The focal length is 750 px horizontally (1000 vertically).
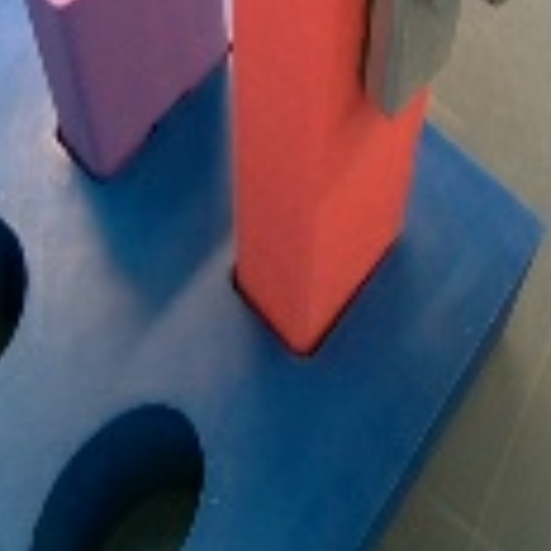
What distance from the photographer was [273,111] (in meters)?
0.149

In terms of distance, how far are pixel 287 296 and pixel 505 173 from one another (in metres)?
0.127

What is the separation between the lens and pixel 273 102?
0.484 ft

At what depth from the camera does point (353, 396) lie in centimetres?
19.2

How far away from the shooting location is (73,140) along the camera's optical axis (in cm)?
20.6

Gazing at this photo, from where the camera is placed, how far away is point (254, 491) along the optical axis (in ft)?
0.604

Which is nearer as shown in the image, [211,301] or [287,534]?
[287,534]

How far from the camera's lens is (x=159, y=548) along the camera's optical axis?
0.220 metres

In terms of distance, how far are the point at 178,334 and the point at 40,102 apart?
0.070 meters

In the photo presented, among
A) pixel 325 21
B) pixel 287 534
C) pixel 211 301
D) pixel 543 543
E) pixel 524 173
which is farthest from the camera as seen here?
pixel 524 173

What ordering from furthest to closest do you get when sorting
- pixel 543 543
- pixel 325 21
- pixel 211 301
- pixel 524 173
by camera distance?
1. pixel 524 173
2. pixel 543 543
3. pixel 211 301
4. pixel 325 21

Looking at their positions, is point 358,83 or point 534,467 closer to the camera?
point 358,83

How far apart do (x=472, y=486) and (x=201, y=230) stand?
0.331ft

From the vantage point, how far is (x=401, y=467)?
0.185m

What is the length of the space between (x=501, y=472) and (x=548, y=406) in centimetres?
2.4

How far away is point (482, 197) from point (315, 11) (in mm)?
106

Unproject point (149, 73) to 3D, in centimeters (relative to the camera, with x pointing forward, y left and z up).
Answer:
(20.2, 3.5, 4.2)

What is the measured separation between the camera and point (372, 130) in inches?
6.23

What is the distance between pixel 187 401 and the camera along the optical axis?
19.4 centimetres

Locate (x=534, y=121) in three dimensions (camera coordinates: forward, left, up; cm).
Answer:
(28.2, -10.0, 4.5)

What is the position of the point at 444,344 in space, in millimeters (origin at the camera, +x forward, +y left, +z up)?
(199, -45, -13)

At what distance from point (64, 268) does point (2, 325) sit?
0.051m

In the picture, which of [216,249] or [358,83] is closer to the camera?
[358,83]
